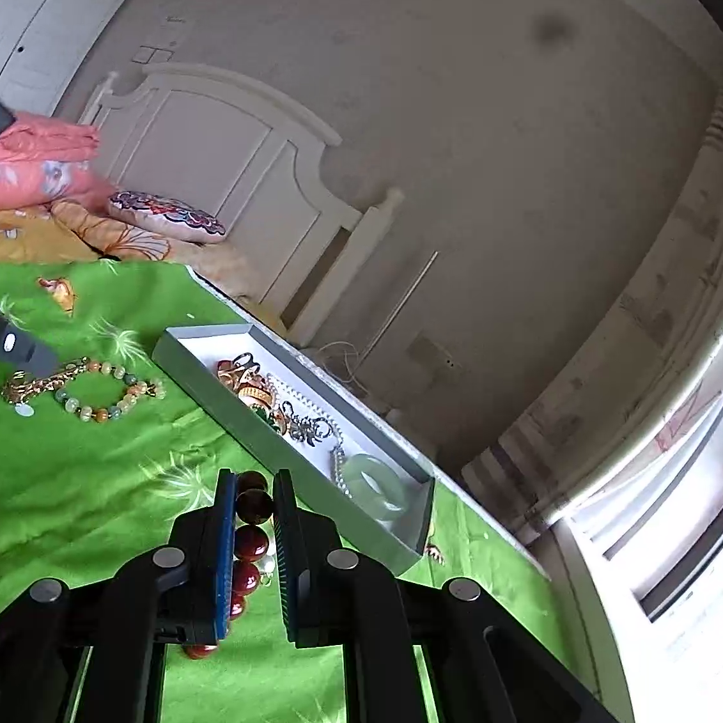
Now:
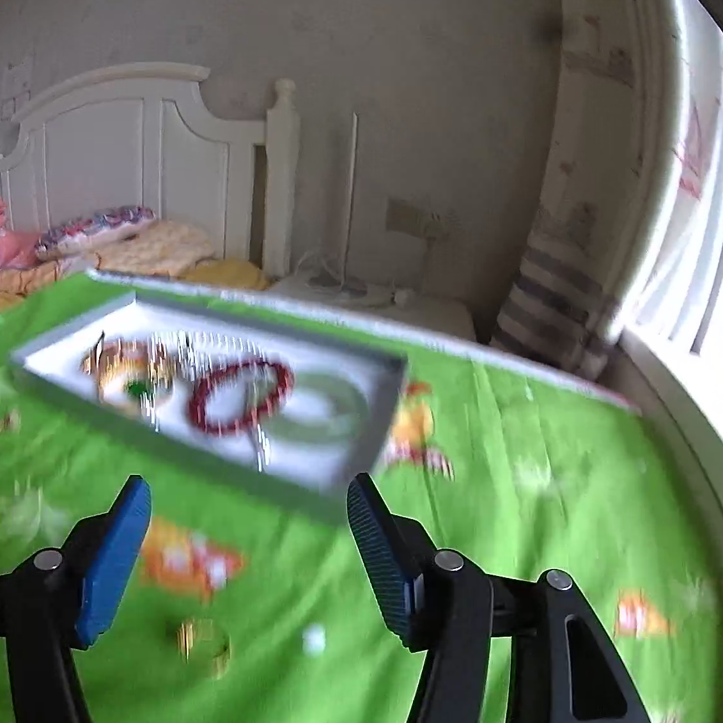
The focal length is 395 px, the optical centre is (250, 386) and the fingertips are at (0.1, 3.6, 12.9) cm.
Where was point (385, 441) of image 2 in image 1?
[426, 528]
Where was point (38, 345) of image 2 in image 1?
[184, 332]
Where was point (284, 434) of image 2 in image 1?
[351, 493]
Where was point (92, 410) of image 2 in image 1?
[241, 416]
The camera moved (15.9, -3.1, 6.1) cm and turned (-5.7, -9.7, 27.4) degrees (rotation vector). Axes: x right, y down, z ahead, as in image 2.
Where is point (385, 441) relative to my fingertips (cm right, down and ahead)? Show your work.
Match in image 1: (426, 528)
Lens distortion: too large to triangulate
Depth by eye ≈ 21.5 cm
Right of the camera ≈ 7.7 cm
Down from the camera ≈ 3.1 cm
Offset = (right, down, depth) - fingertips = (7.7, 3.1, 21.5) - (0.1, 3.6, 12.9) = (7.6, -0.5, 8.6) cm
Between the fingers? no
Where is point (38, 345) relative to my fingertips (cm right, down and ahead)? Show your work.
Match in image 1: (184, 332)
Lens distortion: too large to triangulate
Depth by eye ≈ 30.9 cm
Right of the camera ≈ -18.6 cm
Down from the camera ≈ -3.6 cm
Offset = (right, down, depth) - fingertips = (-18.6, -3.6, 30.9) - (0.1, 3.6, 12.9) = (-18.7, -7.2, 18.0) cm
Between the fingers? no
